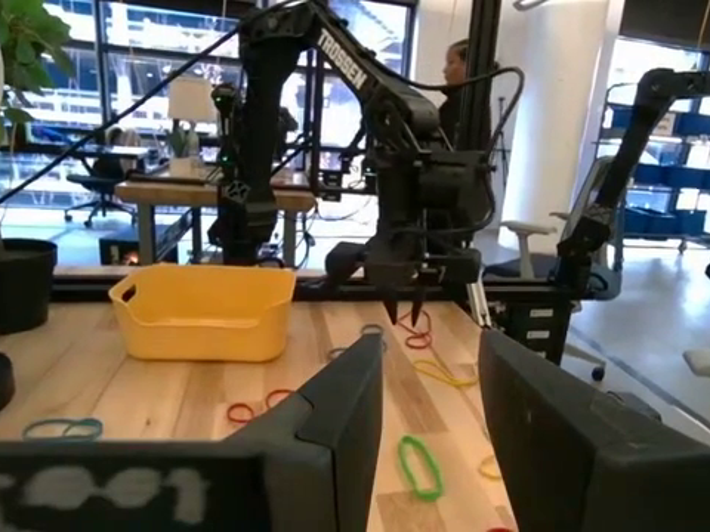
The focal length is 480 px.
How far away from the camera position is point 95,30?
3.961m

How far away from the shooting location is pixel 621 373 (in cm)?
251.5

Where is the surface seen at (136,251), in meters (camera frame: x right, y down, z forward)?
(-1.125, -0.072, 2.572)

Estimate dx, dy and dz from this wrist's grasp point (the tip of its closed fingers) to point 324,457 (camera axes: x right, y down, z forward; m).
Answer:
(-0.022, 0.002, -0.053)

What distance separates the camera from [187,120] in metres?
2.670

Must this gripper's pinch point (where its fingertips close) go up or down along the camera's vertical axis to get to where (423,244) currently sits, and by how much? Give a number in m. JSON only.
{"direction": "up", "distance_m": 0.045}

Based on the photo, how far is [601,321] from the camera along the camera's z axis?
3.192 metres

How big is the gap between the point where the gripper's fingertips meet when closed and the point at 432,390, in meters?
0.452

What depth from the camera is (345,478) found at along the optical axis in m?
0.060

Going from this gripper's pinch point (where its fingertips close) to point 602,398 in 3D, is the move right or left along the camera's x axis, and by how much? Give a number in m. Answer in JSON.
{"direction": "right", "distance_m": 0.019}

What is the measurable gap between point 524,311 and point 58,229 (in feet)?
13.133

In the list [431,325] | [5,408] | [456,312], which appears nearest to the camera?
[5,408]

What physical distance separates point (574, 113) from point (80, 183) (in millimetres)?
3809

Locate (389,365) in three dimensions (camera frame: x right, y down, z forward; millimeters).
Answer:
(44, 124, 594)

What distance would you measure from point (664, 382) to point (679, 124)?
3121 millimetres

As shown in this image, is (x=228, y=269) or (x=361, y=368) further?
(x=228, y=269)

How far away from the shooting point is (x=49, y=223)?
4009mm

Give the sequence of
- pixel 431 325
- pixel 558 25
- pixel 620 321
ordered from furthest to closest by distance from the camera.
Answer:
pixel 558 25 → pixel 620 321 → pixel 431 325

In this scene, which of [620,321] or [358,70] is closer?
[358,70]

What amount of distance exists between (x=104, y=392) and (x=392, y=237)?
34.2 centimetres

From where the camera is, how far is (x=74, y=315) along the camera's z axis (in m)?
0.693

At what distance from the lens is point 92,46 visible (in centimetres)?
397.9

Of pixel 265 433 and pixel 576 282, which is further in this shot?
pixel 576 282

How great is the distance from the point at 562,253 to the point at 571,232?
43 mm

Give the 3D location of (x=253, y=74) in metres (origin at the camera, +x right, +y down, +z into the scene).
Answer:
(-0.138, -0.263, 0.672)

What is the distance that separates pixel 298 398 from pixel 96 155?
4045 mm

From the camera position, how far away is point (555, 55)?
3.584 metres
